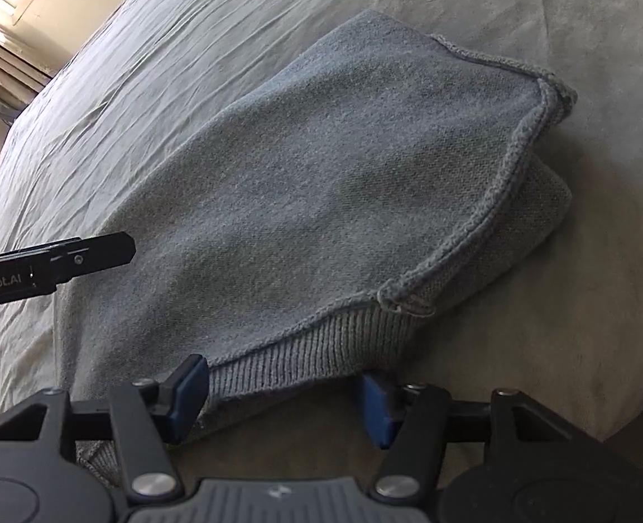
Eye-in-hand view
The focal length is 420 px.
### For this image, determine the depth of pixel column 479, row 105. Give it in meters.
It's about 0.123 m away.

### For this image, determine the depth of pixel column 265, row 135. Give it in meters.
It's about 0.184 m away.

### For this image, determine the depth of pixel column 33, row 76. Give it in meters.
It's about 1.917 m away.

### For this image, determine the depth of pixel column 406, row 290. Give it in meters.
It's about 0.111 m away.

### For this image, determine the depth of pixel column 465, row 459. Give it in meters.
It's about 0.102 m away.

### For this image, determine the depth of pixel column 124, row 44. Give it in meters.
It's about 0.708 m away.

